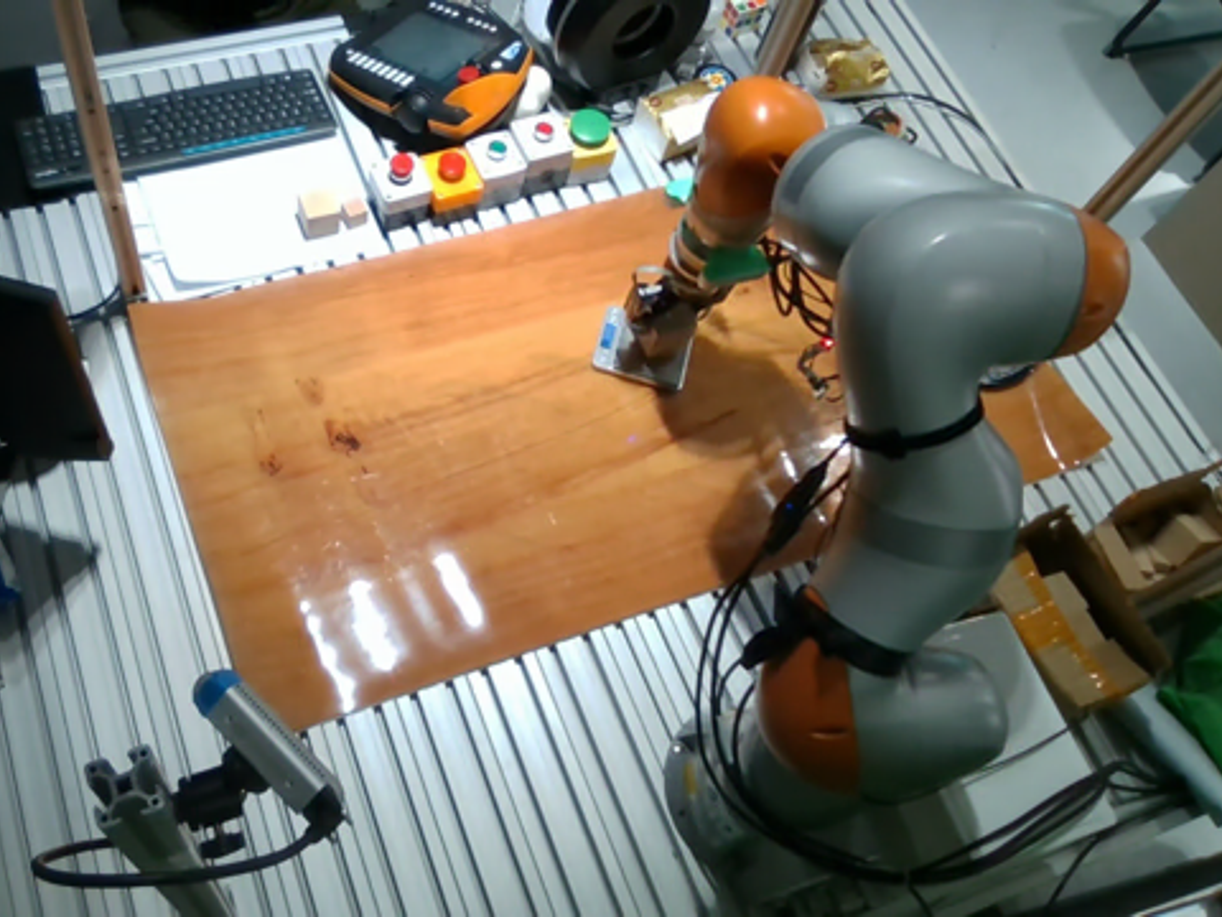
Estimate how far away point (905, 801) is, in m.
0.976
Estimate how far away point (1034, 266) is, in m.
0.824
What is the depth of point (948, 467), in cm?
87.9
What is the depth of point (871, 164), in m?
0.989
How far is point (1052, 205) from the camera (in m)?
0.857
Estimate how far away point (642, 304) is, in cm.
145.9
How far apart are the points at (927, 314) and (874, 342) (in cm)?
4.2
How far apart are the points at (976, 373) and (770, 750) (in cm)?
35.9
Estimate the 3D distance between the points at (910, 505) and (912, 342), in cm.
13.8
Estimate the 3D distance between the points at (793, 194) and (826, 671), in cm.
42.3
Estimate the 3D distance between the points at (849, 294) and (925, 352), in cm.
7.1
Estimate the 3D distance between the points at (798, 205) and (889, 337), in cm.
23.2
